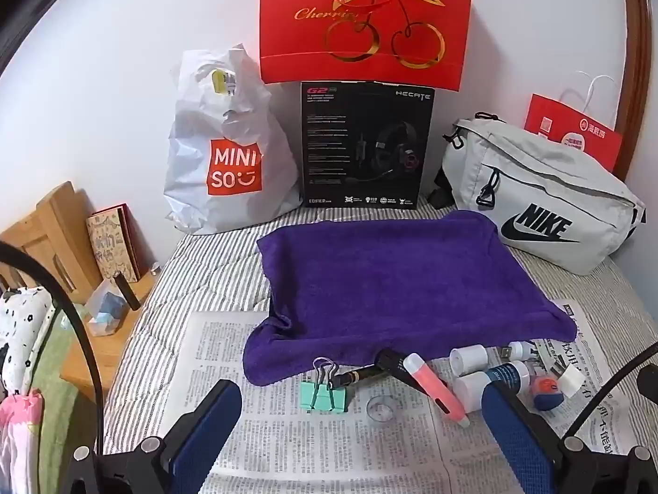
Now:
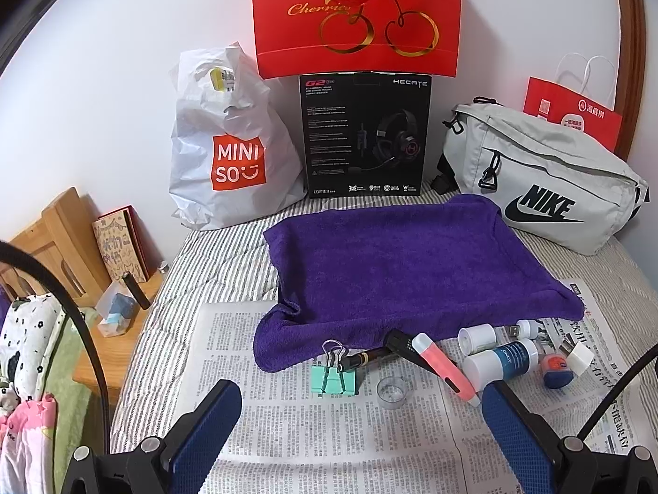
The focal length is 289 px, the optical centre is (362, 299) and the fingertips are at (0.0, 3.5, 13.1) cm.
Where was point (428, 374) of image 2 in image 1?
[418, 394]
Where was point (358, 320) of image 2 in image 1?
[349, 336]
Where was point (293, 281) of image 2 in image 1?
[285, 294]
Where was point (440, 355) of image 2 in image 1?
[431, 376]
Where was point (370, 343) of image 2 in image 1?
[361, 360]
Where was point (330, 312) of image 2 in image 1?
[321, 327]
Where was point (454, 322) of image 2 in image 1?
[446, 341]
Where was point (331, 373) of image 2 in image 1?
[321, 390]
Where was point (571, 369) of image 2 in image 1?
[561, 392]
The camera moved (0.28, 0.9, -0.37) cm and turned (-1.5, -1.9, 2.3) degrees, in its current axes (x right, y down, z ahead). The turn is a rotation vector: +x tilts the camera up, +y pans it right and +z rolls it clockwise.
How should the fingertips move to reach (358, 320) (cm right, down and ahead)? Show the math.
Match in image 1: (349, 336)
Lens distortion: small
Corrected for the turn = (349, 336) rotated by (1.5, 1.9, -2.3) degrees = (360, 329)
Shift in y = 329 − 320 = 9 px, too small to triangulate
Estimated depth ≈ 27.1 cm
Right of the camera = (x − centre x) × depth ÷ focal length = (358 − 362) × 27.1 ÷ 289 = -0.4 cm
Down from the camera = (y − centre y) × depth ÷ focal length = (320 − 299) × 27.1 ÷ 289 = 2.0 cm
From the fingertips = (right, down, depth) − fingertips = (-0.4, 2.0, 27.1) − (0.0, 3.5, 13.1) = (-0.4, -1.5, 14.0) cm
Between the fingers? no
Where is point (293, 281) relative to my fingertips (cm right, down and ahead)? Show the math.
Match in image 1: (285, 294)
Lens distortion: small
Corrected for the turn = (285, 294) rotated by (1.5, 1.9, -2.3) degrees = (295, 289)
Shift in y = 289 − 281 = 8 px, too small to triangulate
Estimated depth ≈ 33.3 cm
Right of the camera ≈ -8.1 cm
Down from the camera ≈ -2.1 cm
From the fingertips = (right, down, depth) − fingertips = (-8.1, -2.1, 33.3) − (0.0, 3.5, 13.1) = (-8.1, -5.6, 20.2) cm
Between the fingers? no
